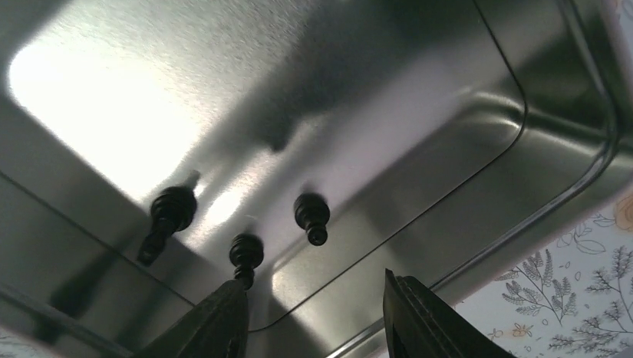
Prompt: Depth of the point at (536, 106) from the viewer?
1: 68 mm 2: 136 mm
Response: 2

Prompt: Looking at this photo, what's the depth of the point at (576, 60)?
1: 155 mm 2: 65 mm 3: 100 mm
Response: 3

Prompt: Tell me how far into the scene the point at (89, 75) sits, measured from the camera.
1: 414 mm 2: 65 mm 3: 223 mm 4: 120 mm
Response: 4

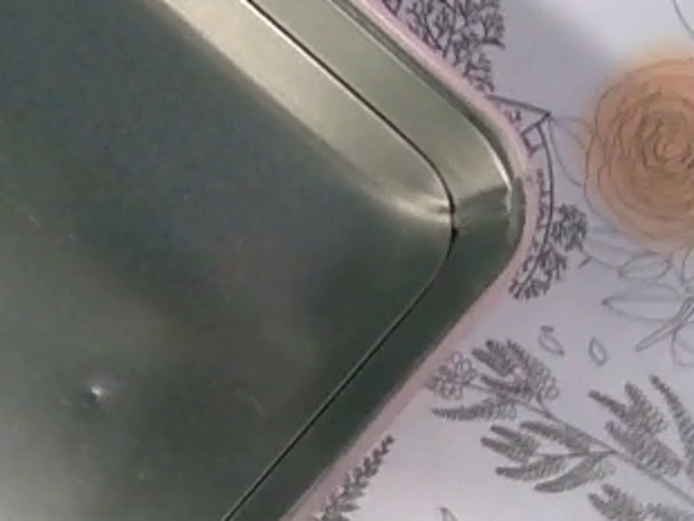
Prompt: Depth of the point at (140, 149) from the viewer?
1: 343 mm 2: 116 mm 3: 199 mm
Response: 3

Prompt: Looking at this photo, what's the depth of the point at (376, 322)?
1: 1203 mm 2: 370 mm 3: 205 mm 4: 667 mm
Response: 3

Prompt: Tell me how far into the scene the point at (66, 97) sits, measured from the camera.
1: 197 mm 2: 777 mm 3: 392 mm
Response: 1

